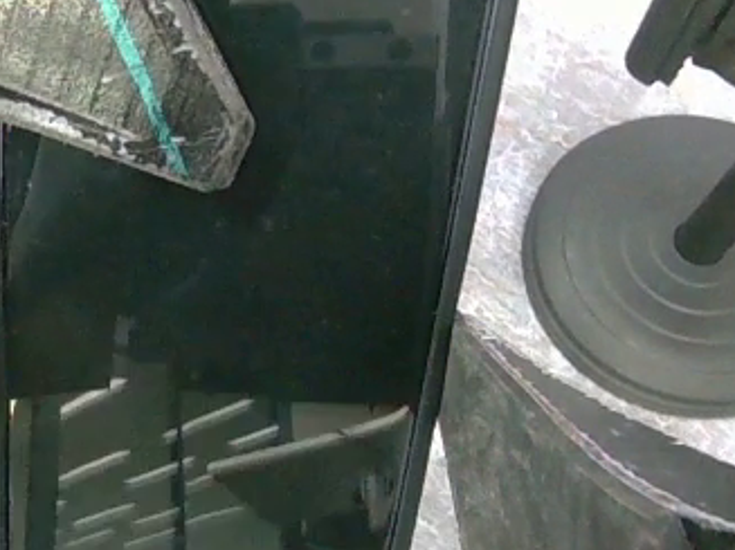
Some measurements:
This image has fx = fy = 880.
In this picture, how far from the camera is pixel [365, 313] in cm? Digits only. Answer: 14.0
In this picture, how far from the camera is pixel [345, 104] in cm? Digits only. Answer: 12.6
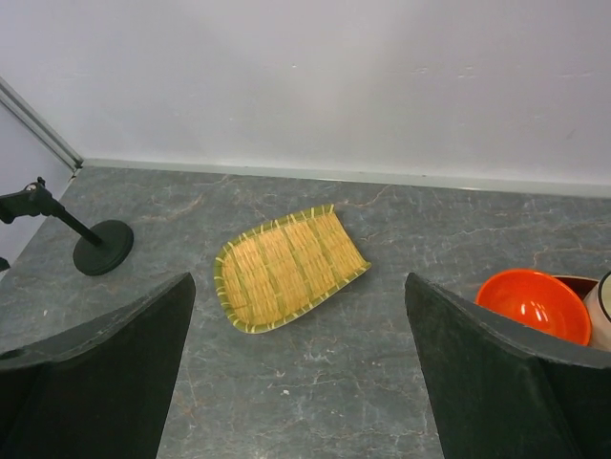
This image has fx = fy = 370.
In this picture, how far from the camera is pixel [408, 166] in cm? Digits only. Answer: 61.8
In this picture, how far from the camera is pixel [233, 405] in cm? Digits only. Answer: 47.8
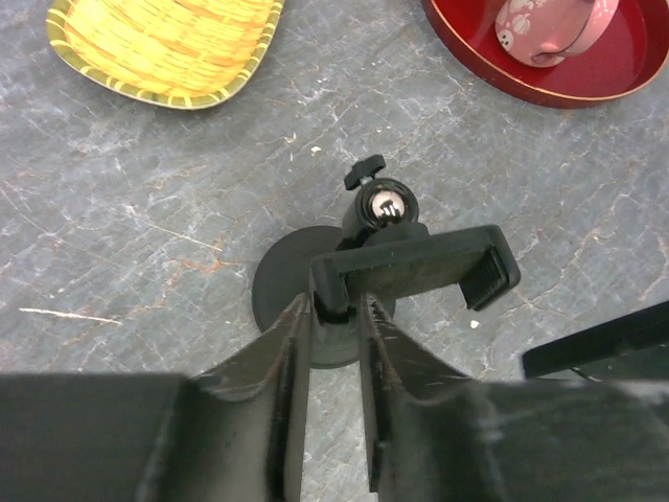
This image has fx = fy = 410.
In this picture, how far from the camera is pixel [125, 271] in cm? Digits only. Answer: 30.7
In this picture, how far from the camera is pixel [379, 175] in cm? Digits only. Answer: 36.8
